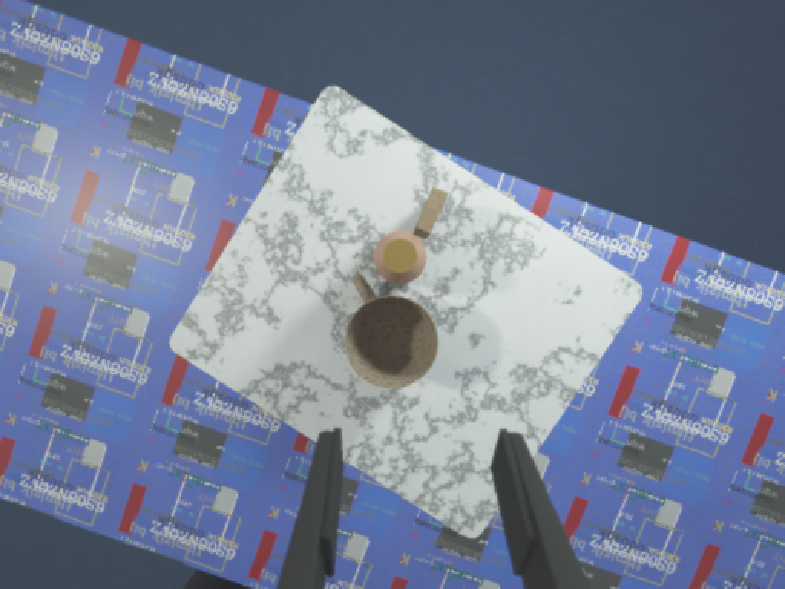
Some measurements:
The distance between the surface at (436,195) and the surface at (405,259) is 7.7 centimeters.
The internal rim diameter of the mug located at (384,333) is 8.8 centimeters.
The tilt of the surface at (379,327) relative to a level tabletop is 0 degrees.
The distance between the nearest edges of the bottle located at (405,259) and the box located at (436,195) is 0.7 centimeters.
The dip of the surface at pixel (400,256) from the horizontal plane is 0 degrees.
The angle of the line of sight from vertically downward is 3 degrees.
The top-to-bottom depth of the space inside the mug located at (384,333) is 6.9 centimeters.
